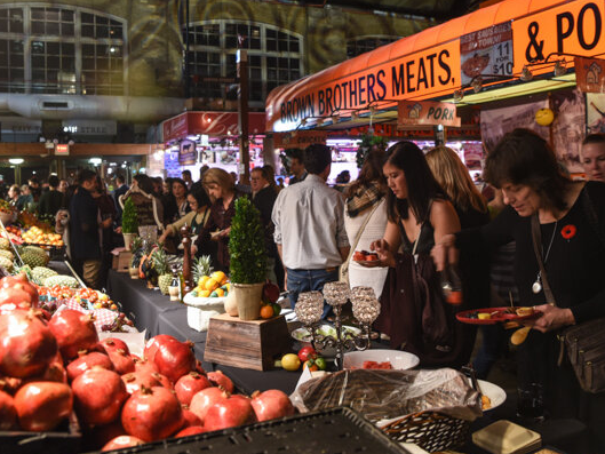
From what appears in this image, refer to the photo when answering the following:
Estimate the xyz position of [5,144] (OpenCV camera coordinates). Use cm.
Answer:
(-949, -263, 1726)

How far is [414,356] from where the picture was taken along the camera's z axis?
2257 millimetres

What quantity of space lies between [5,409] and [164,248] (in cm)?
423

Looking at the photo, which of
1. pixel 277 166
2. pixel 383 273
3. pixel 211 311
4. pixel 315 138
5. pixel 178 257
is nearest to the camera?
pixel 211 311

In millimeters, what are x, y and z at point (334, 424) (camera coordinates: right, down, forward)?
(65, 409, 1171)

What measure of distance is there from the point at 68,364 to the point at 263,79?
1944cm

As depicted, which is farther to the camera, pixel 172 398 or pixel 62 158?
pixel 62 158

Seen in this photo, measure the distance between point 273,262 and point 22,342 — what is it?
4969mm

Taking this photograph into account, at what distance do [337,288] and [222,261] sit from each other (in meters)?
2.95

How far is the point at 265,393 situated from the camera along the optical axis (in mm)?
1577

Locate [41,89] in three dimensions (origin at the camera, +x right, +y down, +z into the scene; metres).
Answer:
(-8.62, -4.54, 17.92)

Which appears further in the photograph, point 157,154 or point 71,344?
point 157,154

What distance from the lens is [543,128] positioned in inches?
310

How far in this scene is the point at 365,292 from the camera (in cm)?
235

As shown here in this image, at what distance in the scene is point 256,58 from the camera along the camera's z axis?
19.8 meters

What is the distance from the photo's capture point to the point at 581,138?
7.41 m

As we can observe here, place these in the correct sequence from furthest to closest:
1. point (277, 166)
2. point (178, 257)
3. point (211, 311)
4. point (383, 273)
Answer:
point (277, 166) > point (178, 257) > point (383, 273) > point (211, 311)

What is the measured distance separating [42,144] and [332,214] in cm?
1572

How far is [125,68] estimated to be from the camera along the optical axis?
1867 cm

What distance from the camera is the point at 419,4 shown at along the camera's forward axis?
20.0 meters

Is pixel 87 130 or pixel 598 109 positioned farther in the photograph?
pixel 87 130

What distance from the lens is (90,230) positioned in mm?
6957

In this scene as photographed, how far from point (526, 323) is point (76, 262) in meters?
6.29
